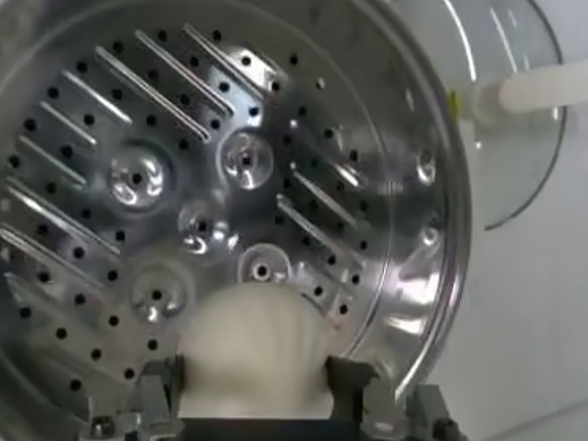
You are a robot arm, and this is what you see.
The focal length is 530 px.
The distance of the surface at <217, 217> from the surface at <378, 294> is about 12.9 cm.
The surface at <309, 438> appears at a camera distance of 15.4 cm.
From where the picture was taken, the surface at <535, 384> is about 69.8 cm away.
